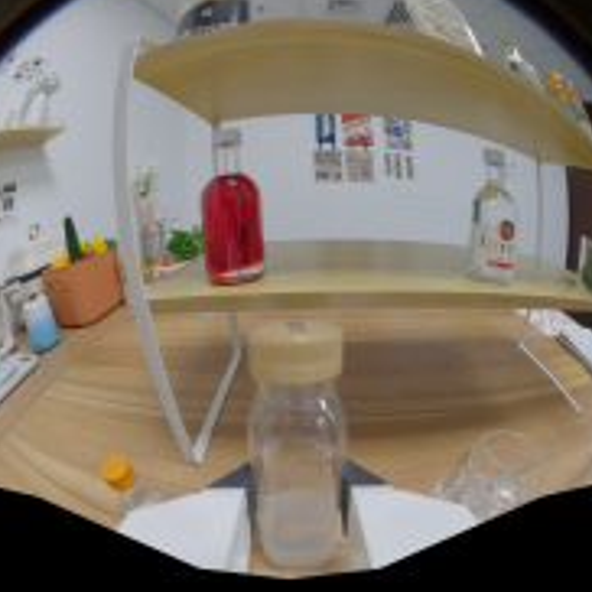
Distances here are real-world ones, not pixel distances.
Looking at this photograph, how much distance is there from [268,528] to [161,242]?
2.018 feet

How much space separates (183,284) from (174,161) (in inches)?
74.15

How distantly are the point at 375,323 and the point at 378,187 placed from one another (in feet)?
5.33

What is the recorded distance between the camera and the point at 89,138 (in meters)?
0.80

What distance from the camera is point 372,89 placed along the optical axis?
0.20 metres

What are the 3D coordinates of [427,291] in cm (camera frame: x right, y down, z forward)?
(7.5, -0.4, 15.0)

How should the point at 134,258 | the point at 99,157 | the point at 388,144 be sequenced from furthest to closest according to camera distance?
the point at 388,144, the point at 99,157, the point at 134,258

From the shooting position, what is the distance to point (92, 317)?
0.53 m

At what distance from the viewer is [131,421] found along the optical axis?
26.0 cm

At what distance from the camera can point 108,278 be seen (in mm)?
576

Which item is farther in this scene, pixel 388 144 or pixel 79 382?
pixel 388 144

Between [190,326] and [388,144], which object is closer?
[190,326]

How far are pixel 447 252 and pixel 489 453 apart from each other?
0.683 ft

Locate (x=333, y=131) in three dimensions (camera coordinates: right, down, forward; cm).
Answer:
(26.0, -114.2, 171.3)

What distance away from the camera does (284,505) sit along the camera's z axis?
0.290 feet

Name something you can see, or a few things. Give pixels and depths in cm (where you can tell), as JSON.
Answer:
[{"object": "tan lid", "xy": [297, 352], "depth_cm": 8.8}, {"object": "red-filled bottle", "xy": [232, 219], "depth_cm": 15.8}, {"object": "clear labelled bottle", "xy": [492, 226]}, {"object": "wooden shelf", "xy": [365, 274], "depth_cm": 18.4}]

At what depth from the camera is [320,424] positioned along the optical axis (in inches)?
3.53

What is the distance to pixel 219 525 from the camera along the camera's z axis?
61 millimetres
